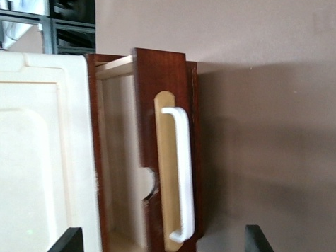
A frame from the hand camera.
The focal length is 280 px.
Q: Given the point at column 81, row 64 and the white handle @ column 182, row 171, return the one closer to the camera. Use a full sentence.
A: The point at column 81, row 64 and the white handle @ column 182, row 171 differ in depth, and the closer of them is the white handle @ column 182, row 171.
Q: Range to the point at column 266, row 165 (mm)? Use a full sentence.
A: The camera sees the point at column 266, row 165 at a depth of 405 millimeters.
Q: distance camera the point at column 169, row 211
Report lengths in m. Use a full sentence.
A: The distance between the lens and the point at column 169, row 211 is 0.354 meters.
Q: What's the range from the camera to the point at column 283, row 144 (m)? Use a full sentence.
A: Measured from the camera, the point at column 283, row 144 is 0.379 meters away.
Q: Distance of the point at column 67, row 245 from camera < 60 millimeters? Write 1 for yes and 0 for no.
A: 0
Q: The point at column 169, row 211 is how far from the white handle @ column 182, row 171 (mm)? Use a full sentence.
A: The Euclidean distance from the white handle @ column 182, row 171 to the point at column 169, row 211 measures 60 millimeters.
